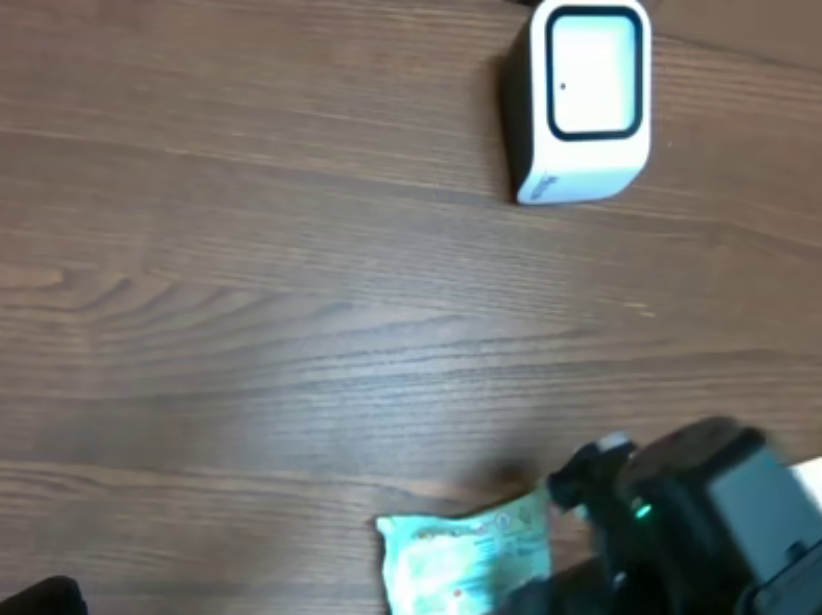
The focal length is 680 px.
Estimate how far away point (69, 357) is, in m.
0.428
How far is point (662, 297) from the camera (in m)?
0.535
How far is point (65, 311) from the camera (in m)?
0.430
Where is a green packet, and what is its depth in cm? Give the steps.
Location: (462, 561)
Opposite edges: (384, 583), (550, 552)
Size in the image = √((550 − 384)² + (583 − 552)²) = 169 px
Real size ≈ 12.1 cm
Depth = focal length × real size ÷ size in the image = 680 × 12.1 ÷ 169 = 48.7 cm
